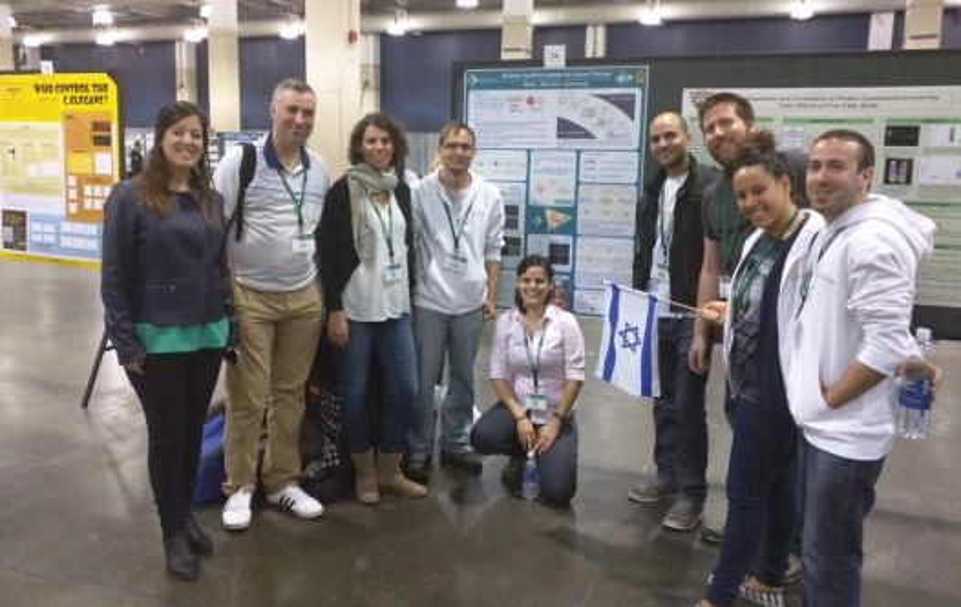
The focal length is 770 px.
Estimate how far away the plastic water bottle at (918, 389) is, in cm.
174.6
